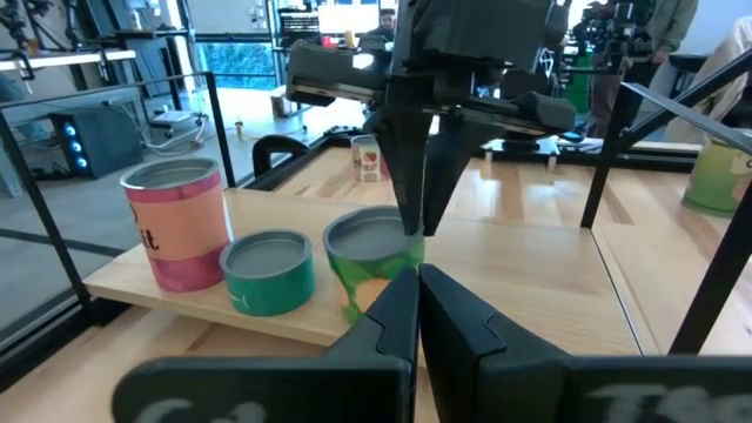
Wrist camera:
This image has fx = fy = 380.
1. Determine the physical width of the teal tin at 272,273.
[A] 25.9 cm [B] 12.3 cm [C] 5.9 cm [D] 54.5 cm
C
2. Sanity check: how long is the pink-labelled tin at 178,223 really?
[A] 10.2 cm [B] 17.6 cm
A
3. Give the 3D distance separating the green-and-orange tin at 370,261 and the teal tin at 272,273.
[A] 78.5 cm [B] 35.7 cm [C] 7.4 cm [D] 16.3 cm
C
